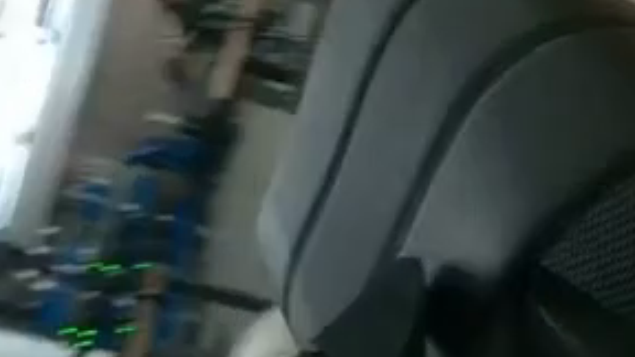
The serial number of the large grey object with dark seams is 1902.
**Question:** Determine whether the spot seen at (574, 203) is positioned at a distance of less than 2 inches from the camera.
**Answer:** no

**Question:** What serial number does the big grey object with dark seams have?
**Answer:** Its serial number is 1902.

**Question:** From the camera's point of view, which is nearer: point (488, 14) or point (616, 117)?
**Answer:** point (616, 117)

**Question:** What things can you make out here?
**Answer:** Grey curved object, dark mesh-like patch, blue items, small lights, bright area

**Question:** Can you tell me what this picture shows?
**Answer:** A blurry, tilted view of a large grey padded-looking object with dark seams on the right, and a cluttered area with blue items and small lights on the left.

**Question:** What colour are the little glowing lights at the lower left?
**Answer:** Bright green

